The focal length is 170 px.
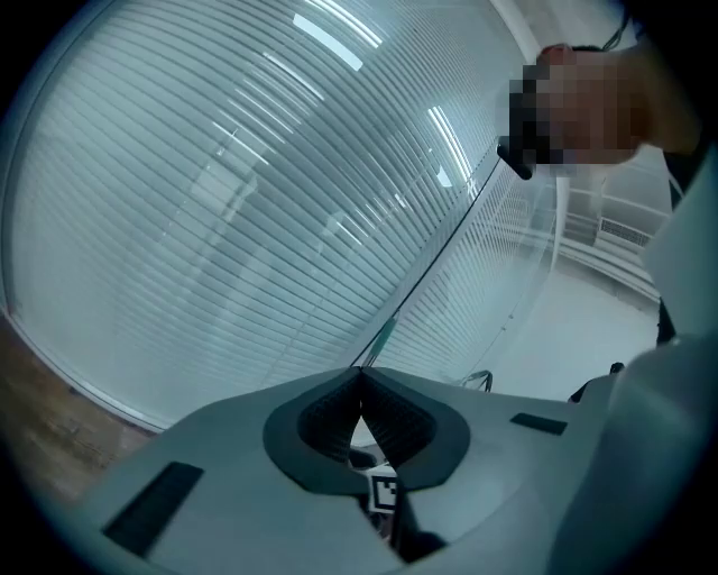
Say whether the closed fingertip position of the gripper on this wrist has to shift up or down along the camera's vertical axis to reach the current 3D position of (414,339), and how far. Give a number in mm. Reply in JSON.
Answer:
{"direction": "down", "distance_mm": 111}

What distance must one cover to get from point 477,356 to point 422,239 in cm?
97.7

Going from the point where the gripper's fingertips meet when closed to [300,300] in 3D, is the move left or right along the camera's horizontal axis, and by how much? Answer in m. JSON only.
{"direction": "left", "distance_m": 0.114}

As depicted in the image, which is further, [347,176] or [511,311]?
[511,311]

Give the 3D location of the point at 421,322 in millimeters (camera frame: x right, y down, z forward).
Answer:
(185, 108, 472)

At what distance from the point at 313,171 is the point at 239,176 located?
109 millimetres

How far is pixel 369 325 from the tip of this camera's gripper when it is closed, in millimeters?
290

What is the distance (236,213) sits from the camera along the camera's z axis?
205mm

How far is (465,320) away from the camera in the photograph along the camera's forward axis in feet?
1.97

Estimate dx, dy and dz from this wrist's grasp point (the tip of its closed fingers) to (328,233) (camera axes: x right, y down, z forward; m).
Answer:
(-0.058, -0.143, 0.166)

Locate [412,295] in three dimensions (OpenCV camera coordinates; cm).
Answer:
(13.6, 2.5, 41.2)

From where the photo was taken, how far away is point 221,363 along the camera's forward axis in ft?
0.91

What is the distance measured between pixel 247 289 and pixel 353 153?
285 millimetres

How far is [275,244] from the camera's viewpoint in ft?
0.81

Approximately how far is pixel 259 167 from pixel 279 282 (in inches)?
7.15

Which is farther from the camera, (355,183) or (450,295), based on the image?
(450,295)

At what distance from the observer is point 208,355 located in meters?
0.26

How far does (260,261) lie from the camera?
0.25 metres

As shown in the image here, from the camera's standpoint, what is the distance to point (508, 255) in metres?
0.60

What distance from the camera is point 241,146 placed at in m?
0.17

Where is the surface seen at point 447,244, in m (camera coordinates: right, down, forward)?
(0.224, -0.105, 0.392)

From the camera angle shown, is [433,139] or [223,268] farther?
[433,139]

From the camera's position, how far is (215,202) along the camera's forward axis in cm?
18.5

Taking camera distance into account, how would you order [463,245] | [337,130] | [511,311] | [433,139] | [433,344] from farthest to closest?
[511,311] → [433,344] → [463,245] → [433,139] → [337,130]

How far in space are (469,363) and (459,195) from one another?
0.96m

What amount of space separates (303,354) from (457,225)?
490 millimetres

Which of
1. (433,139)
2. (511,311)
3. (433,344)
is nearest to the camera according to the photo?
(433,139)
